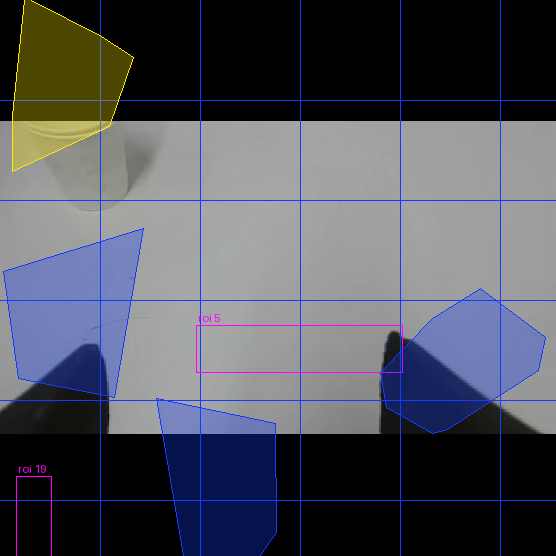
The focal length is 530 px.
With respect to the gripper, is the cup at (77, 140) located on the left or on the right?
Left.
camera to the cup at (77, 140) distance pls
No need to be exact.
14 inches.
